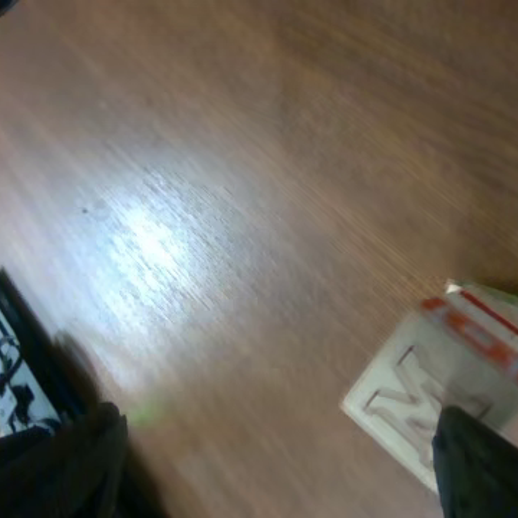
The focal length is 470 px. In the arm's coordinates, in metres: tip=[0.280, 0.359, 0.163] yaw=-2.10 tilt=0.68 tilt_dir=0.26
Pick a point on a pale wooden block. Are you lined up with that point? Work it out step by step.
Pale wooden block: pixel (439, 387)
Going straight down, the gripper lands at: (439, 334)
Offset right in the picture ≈ 0.026 m
Offset up in the picture ≈ 0.006 m (as if seen from straight overhead; perspective puts the point's pixel below the landing spot)
Picture right, in the arm's axes = (cos(yaw), sin(yaw)) = (cos(-2.10), sin(-2.10)) = (-0.505, -0.863)
Picture up, in the arm's axes = (-sin(yaw), cos(yaw)) = (0.863, -0.505)
Move = offset right × picture right + offset up × picture up = 0.026 × (-0.505, -0.863) + 0.006 × (0.863, -0.505) = (-0.008, -0.025) m
New position = tip + move = (0.280, 0.359) + (-0.008, -0.025) = (0.272, 0.334) m
Distance to move = √((-0.008)² + (-0.025)²) = 0.026 m
Lined up (within 0.02 m)? 0.026 ≥ 0.02, so no
